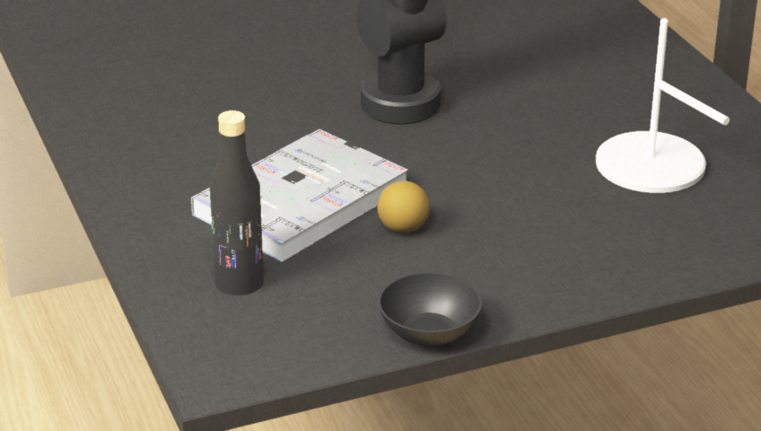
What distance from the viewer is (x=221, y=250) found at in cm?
213.8

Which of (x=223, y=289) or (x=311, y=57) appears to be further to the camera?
(x=311, y=57)

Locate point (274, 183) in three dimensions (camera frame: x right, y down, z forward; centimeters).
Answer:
(-13.9, -4.2, 233.1)

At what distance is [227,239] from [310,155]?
0.993ft

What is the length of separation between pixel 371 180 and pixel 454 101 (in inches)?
11.43

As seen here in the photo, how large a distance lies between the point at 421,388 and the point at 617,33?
0.683 metres

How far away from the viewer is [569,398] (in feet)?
9.734

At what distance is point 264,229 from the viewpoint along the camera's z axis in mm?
2238

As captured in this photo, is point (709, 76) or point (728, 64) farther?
point (728, 64)

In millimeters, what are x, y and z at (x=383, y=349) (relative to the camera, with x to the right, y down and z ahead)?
(4, 156, 2074)

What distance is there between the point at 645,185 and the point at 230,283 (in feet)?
1.912

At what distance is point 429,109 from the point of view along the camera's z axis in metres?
2.523

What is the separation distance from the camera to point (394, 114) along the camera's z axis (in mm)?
2509

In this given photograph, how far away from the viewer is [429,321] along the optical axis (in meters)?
2.115

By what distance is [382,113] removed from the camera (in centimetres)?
251.4

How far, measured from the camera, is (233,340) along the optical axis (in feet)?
6.850

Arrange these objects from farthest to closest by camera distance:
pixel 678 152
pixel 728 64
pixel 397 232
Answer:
pixel 728 64, pixel 678 152, pixel 397 232
